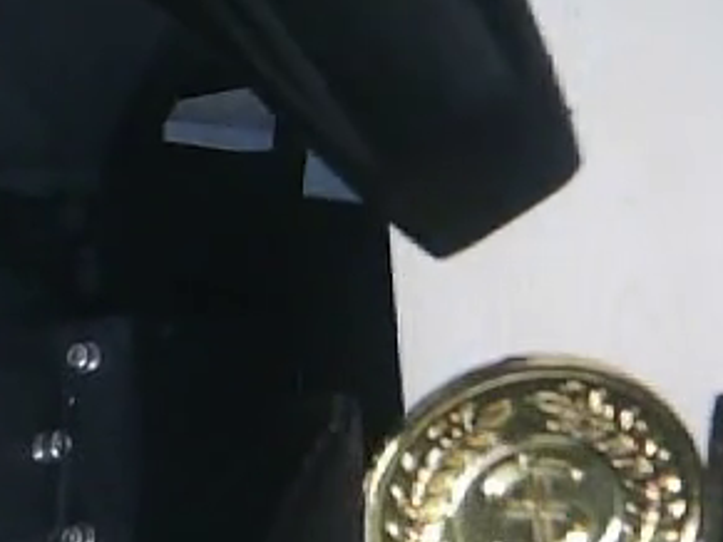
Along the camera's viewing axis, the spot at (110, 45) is 47 centimeters out.
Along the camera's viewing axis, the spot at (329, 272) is 48 centimeters out.
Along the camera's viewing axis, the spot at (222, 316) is 41 centimeters out.
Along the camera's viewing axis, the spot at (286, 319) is 45 centimeters out.
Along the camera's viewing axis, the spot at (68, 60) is 48 centimeters out.
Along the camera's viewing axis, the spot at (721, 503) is 11 centimeters out.
